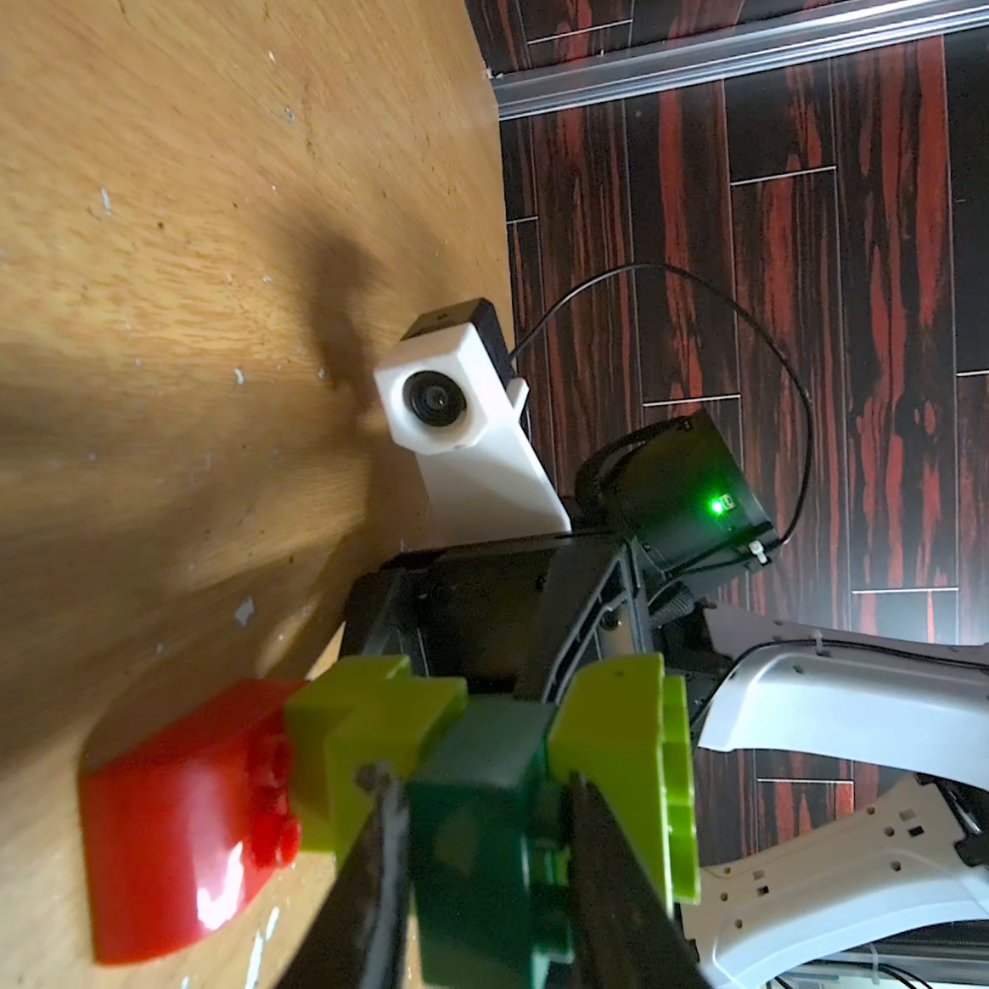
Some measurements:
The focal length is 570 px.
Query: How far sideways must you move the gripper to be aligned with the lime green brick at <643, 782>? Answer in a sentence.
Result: In the left-right direction, the lime green brick at <643, 782> is displaced from the claw by 29 mm to the right.
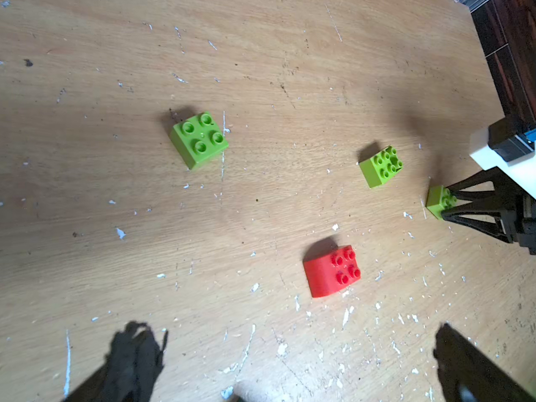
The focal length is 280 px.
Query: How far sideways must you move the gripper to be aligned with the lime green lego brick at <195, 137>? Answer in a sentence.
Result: In the left-right direction, the lime green lego brick at <195, 137> is displaced from the claw by 74 mm to the left.
